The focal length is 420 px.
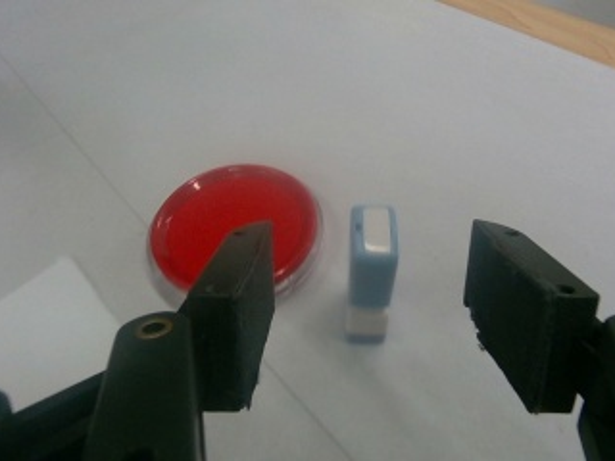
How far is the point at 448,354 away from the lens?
6.35 inches

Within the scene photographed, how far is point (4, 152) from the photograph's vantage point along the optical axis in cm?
26.0

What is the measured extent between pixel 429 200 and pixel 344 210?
44mm

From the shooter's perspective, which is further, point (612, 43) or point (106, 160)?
point (612, 43)

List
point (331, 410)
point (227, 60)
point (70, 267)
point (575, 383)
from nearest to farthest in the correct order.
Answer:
point (575, 383) → point (331, 410) → point (70, 267) → point (227, 60)

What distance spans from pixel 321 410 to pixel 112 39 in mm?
325

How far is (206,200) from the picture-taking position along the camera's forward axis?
0.21 meters

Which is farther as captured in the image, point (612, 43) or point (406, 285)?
point (612, 43)

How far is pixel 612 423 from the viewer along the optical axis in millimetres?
60

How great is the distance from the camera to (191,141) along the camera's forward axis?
0.25 metres

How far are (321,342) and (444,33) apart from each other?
0.26 metres

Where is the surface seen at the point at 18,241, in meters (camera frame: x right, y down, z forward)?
(-0.144, 0.005, 0.216)

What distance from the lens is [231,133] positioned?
25.6 cm

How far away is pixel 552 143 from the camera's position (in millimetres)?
229

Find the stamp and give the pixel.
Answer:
(371, 264)

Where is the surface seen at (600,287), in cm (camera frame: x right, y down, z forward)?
(12.7, 2.5, 17.2)

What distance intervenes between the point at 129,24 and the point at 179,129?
15.6 cm

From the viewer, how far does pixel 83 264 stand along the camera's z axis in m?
0.20
